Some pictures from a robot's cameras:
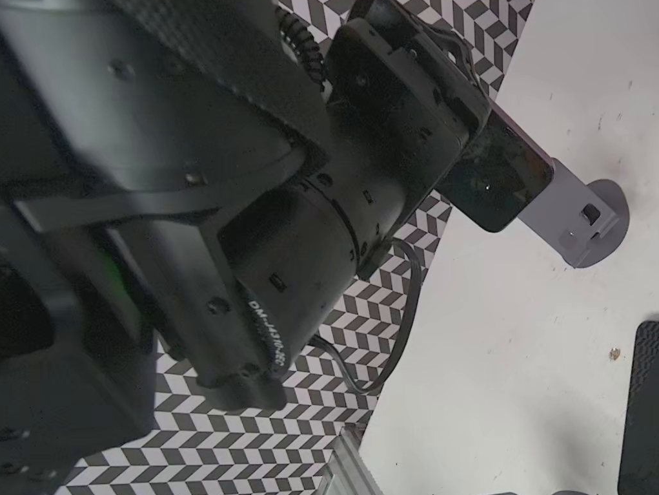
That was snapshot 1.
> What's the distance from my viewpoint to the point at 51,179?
4.9 in
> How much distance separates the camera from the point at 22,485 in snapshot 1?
5.9 in
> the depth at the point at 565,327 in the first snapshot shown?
14.9 in
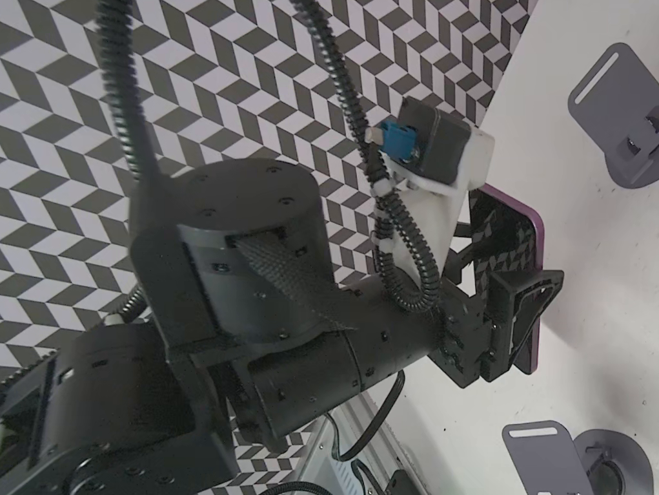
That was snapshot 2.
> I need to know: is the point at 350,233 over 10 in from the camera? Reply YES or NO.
YES
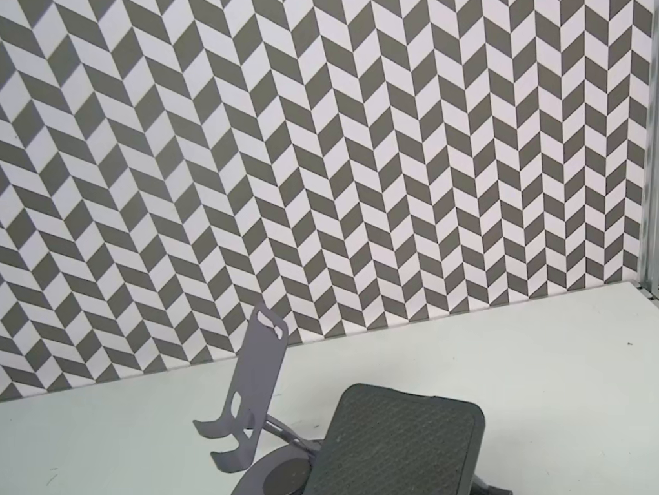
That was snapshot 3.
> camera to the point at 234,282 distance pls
20.9 in
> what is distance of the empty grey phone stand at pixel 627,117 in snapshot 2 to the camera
11.6 in
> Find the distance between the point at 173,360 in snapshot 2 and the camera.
7.9 in
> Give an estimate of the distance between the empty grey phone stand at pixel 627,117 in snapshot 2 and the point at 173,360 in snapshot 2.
13.1 in
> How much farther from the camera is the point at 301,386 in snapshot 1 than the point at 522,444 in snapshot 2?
16.7 in
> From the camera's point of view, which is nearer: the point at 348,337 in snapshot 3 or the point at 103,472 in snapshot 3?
the point at 103,472 in snapshot 3
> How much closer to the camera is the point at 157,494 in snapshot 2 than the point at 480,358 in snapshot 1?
10.4 in
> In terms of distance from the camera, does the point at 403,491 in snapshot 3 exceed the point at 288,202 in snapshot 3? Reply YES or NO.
NO
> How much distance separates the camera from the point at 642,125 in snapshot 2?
11.5 in
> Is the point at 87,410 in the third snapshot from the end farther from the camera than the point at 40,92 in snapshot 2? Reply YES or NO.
NO
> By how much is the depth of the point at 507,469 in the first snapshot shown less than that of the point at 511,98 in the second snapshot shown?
4.4 in
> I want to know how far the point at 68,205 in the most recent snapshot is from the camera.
20.7 in
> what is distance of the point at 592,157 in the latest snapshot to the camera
17.0 in
